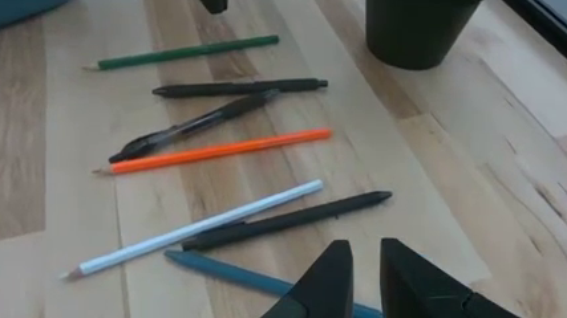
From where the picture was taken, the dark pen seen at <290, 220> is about 0.287 meters away.
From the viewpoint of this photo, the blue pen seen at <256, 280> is 0.259 meters away.
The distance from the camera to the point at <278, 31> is 0.439 meters.
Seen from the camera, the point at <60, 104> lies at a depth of 0.360 meters.
